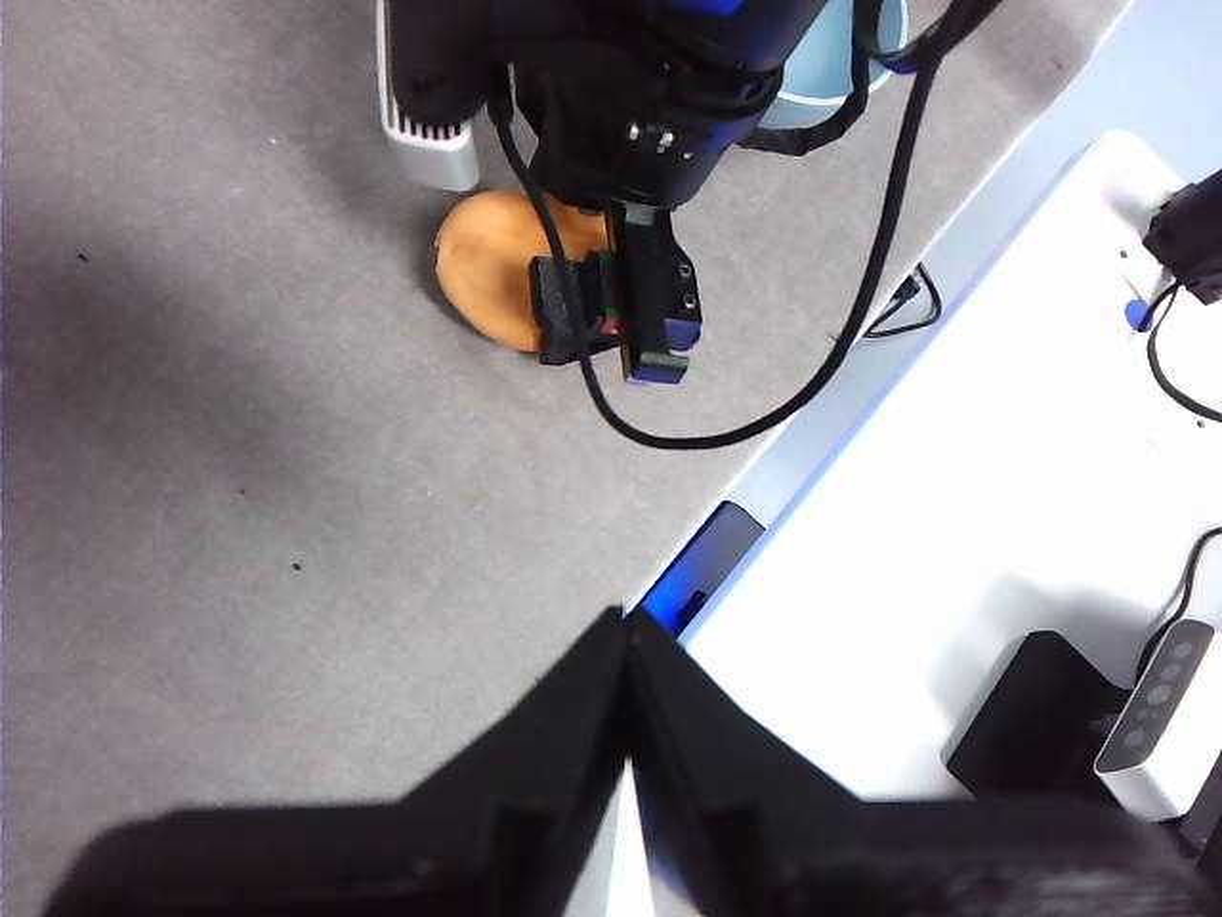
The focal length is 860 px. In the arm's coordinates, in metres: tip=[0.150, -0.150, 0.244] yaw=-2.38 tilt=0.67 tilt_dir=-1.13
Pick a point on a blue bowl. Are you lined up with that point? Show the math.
Blue bowl: at (812, 100)
Going straight down, the gripper lands at: (485, 689)
Gap right in the image ≈ 0.135 m
Gap up in the image ≈ 0.261 m
Image right, in the arm's axes = (cos(yaw), sin(yaw)) = (cos(-2.38), sin(-2.38)) = (-0.724, -0.690)
Image up, in the arm's axes = (-sin(yaw), cos(yaw)) = (0.690, -0.724)
Move = gap right · image right + gap up · image up = 0.135 · (-0.724, -0.690) + 0.261 · (0.690, -0.724) = (0.082, -0.282) m
Target = tip + move = (0.150, -0.150) + (0.082, -0.282) = (0.232, -0.432) m
Distance to move = √(0.082² + (-0.282)²) = 0.294 m
Lined up (within 0.02 m)? 0.294 ≥ 0.02, so no
